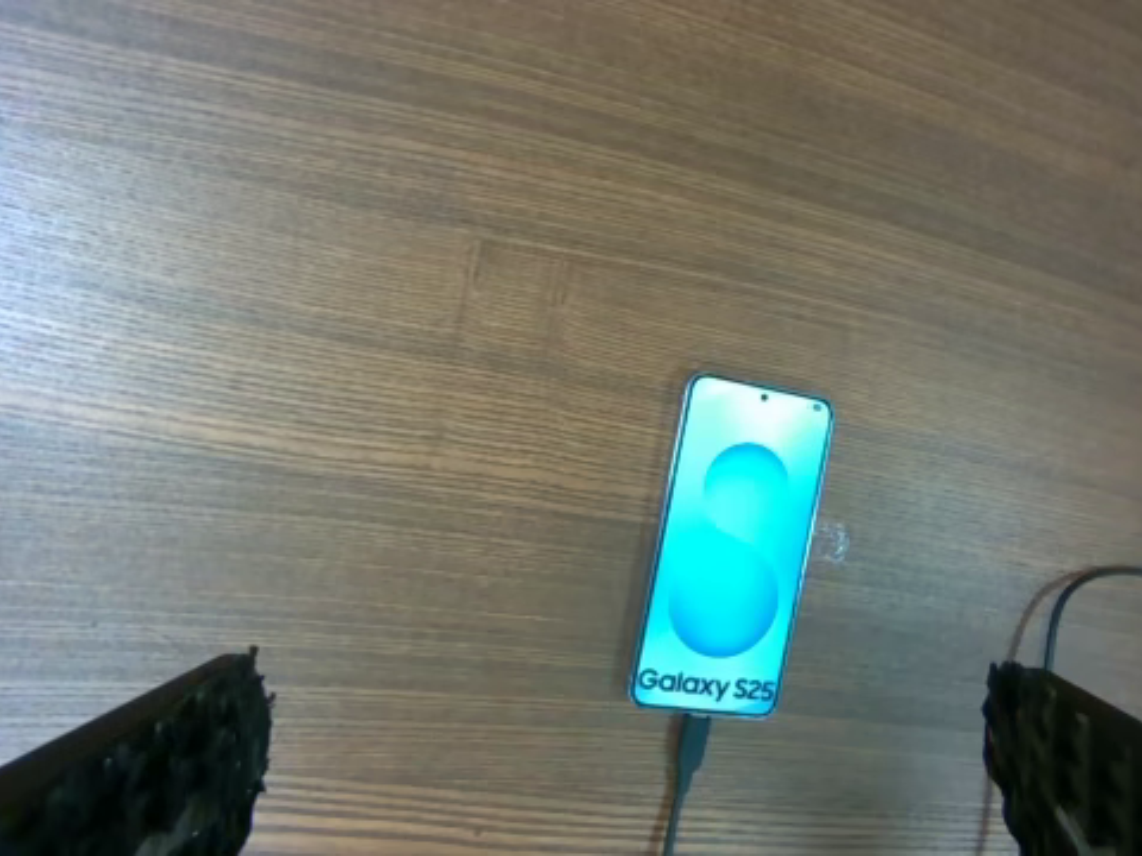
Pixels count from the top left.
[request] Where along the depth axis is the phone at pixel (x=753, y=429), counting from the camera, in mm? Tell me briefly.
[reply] The range from the camera to the phone at pixel (x=753, y=429) is 339 mm.
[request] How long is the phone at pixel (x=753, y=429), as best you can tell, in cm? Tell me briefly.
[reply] Judging from the image, the phone at pixel (x=753, y=429) is about 14.5 cm long.
